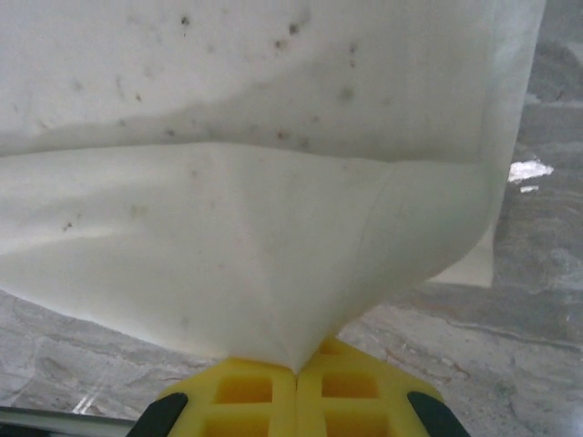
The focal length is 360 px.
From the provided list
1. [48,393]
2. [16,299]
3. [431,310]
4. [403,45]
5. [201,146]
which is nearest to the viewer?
[403,45]

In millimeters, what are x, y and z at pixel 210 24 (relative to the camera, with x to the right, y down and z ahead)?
(-25, -60, 108)

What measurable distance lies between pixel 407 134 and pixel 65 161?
13.8 centimetres

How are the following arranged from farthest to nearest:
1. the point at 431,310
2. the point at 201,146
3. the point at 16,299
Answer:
the point at 16,299 > the point at 431,310 > the point at 201,146

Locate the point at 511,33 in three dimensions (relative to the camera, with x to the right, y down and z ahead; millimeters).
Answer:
(56, -47, 90)

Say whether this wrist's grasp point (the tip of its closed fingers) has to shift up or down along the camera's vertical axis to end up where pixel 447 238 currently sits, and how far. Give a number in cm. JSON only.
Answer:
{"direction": "up", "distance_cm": 3.0}

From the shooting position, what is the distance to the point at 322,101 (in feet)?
0.368

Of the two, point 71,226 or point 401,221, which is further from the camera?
point 71,226

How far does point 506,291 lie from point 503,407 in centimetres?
7.8

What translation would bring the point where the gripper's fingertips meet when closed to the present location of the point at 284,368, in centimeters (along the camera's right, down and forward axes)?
(-0.3, -0.5, -2.0)

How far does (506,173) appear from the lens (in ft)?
0.360

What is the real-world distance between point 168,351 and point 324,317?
17.4 cm

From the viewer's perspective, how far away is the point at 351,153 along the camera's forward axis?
11.9 centimetres

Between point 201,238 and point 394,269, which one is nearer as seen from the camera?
point 394,269

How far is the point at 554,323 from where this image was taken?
136 millimetres

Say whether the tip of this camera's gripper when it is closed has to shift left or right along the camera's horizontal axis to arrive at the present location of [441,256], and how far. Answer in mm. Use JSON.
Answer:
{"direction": "right", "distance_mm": 43}

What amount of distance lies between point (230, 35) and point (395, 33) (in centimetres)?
4.9

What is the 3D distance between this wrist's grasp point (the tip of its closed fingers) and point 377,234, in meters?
0.039

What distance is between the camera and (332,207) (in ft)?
0.353

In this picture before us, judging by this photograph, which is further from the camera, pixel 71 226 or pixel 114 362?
pixel 114 362

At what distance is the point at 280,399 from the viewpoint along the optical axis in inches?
2.46

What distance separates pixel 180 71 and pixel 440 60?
8.2cm

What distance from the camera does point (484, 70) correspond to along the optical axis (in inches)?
3.77

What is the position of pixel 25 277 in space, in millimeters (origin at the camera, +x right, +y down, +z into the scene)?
(-130, 28, 171)

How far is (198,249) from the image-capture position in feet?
0.435

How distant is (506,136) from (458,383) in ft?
0.412

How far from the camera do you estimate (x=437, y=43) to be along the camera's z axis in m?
0.095
